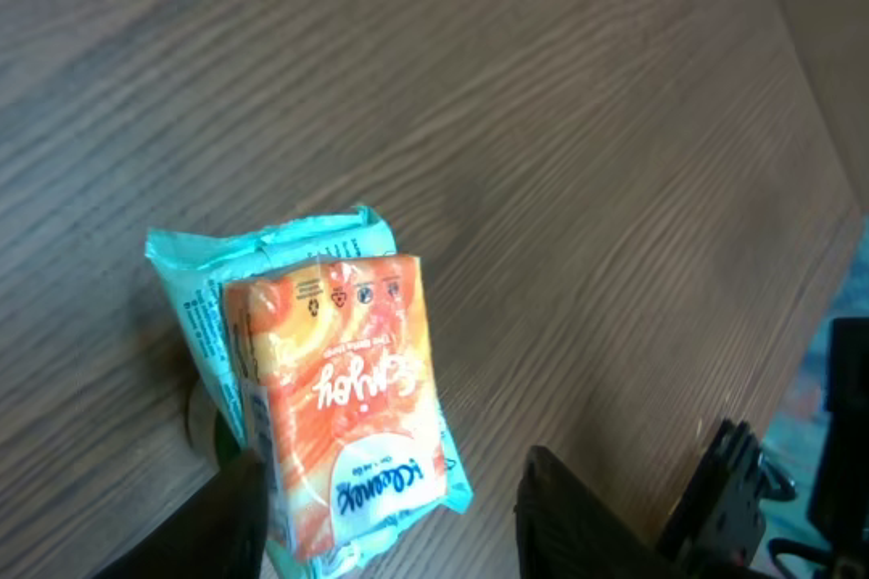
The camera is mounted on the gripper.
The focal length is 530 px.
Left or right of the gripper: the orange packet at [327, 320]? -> left
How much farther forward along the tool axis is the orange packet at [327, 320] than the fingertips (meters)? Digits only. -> 0.049
